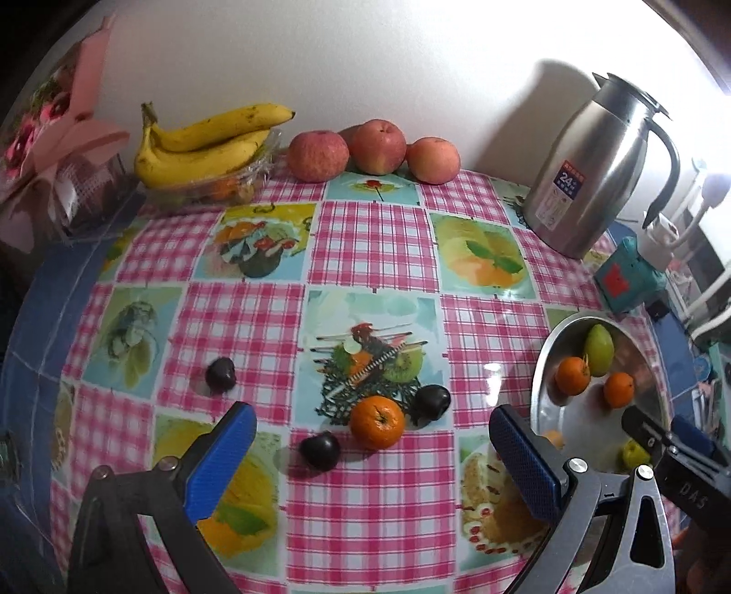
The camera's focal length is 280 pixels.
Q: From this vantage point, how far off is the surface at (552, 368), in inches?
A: 8.9
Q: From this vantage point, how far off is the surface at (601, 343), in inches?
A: 8.3
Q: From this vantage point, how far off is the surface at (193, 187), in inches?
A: 10.1
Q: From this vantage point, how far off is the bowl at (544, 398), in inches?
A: 8.4
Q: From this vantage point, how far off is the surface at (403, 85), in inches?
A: 10.9
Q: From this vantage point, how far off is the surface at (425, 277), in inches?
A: 10.4
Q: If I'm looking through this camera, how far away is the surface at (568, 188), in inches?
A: 9.9
